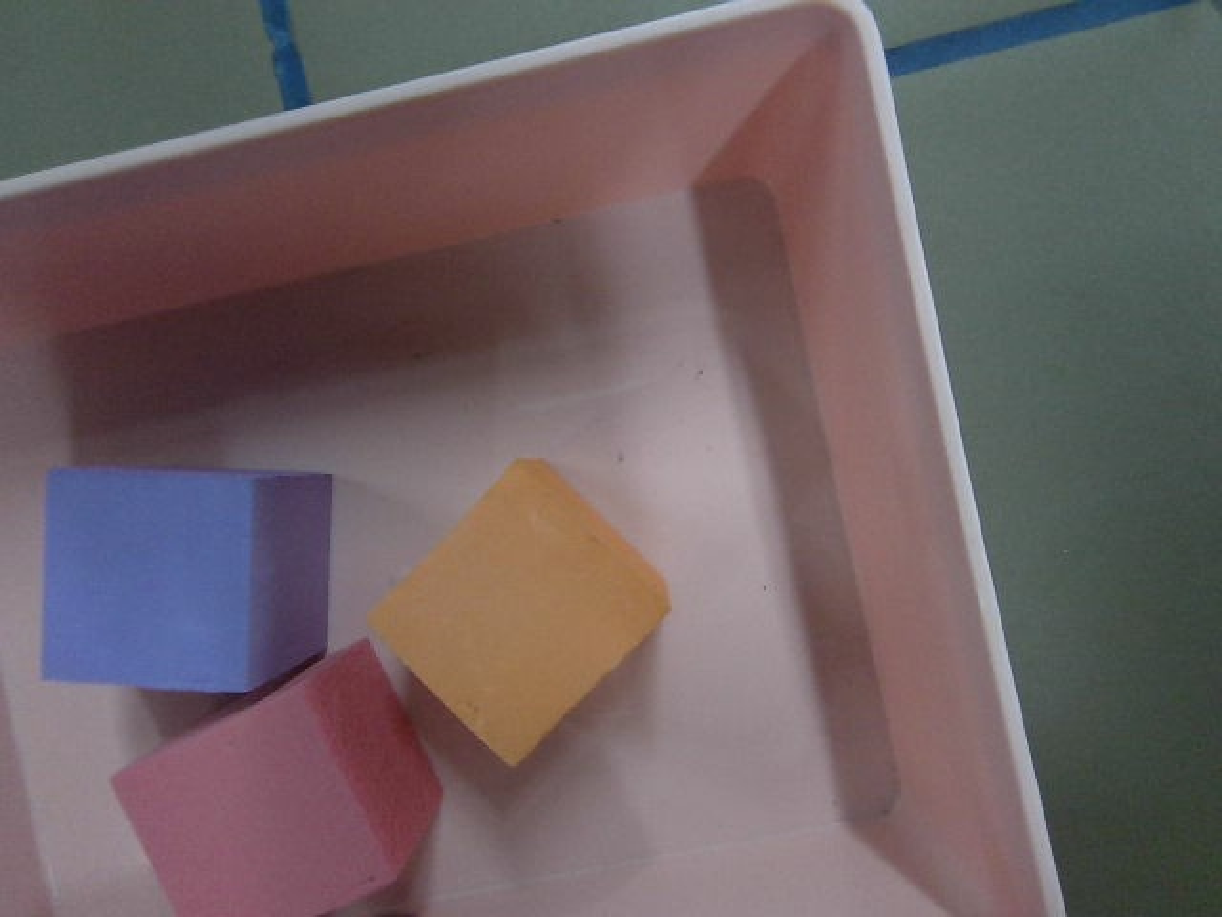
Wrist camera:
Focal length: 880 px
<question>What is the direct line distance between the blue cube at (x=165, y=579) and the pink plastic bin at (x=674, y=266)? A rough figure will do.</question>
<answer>19 centimeters.</answer>
